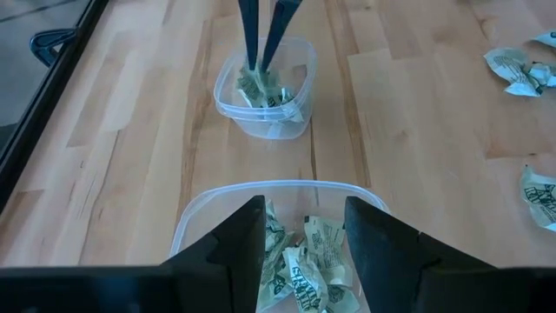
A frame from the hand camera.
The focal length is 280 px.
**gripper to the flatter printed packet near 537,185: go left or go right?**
Right

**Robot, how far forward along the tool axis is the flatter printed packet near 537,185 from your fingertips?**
7.7 centimetres

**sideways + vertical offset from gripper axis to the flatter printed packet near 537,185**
Right by 16.5 centimetres, down by 2.7 centimetres

